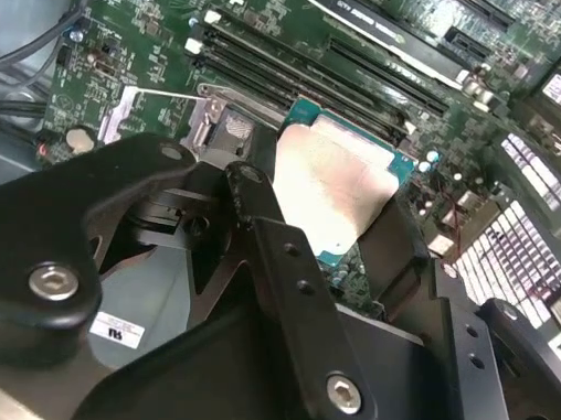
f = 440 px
is the spot at (505, 175) behind the spot at (67, 244) depth-wise
(yes/no) -> yes
Which is closer to the camera if you compare the spot at (404, 333) and the spot at (213, 343)? -> Pretty sure it's the spot at (213, 343).
I'd like to know which is nearer the camera: the spot at (377, 239) or the spot at (228, 131). -> Looks like the spot at (377, 239).
What's the spatial distance between the spot at (213, 343) and the spot at (404, 333)? -> They're about 4.4 cm apart.
